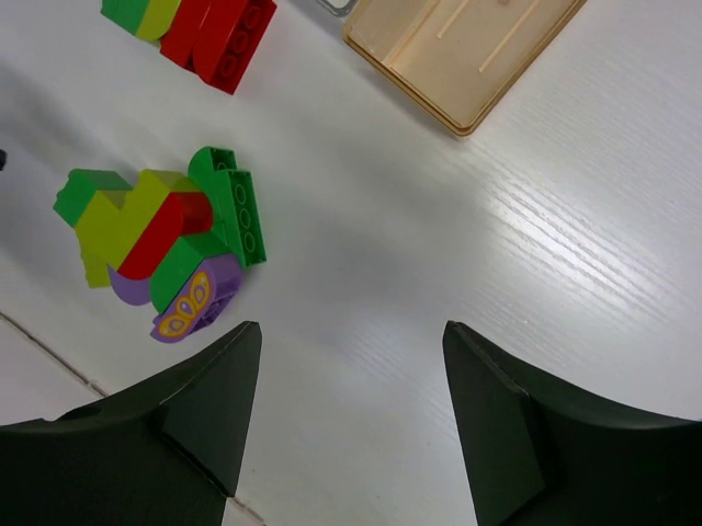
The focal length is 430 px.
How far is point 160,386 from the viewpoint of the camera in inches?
3.50

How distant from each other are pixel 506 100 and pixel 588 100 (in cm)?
4.4

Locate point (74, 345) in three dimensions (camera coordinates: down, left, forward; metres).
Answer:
(0.064, 0.235, 0.353)

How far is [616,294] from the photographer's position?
0.832 ft

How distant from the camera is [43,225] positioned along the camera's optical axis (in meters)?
0.34

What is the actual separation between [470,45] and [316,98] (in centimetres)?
9.7

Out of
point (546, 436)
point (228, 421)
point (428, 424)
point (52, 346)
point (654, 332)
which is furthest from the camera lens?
point (52, 346)

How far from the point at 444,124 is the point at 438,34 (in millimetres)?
52

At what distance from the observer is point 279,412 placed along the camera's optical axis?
1.047 ft

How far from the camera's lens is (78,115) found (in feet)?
1.04

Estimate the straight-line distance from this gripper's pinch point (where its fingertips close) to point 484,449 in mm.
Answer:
61

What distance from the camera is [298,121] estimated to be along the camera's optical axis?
0.916 feet

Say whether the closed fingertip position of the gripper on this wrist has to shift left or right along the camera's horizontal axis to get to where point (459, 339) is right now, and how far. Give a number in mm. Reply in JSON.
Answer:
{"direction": "right", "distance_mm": 32}

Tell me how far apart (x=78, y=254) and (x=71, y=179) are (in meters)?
0.10

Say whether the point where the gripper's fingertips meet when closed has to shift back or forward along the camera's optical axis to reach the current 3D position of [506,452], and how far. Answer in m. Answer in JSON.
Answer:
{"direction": "back", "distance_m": 0.061}

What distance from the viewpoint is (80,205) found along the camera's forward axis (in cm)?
25.6

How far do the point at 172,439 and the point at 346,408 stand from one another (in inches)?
9.46

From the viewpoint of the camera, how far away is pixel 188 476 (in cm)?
8.4

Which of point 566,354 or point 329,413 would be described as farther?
point 329,413

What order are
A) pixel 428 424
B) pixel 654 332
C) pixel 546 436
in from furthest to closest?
pixel 428 424
pixel 654 332
pixel 546 436

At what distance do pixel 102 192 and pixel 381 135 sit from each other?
170 millimetres

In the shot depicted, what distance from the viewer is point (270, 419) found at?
0.32 m

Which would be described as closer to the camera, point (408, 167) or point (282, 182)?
point (408, 167)

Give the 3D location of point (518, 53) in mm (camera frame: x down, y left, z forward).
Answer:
(-123, -91, 244)

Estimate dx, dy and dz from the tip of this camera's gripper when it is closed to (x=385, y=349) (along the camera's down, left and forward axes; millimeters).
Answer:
(33, -21, 143)

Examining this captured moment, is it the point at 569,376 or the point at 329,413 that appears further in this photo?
the point at 329,413

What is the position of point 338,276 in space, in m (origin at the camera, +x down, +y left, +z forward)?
(0.006, 0.014, 0.291)
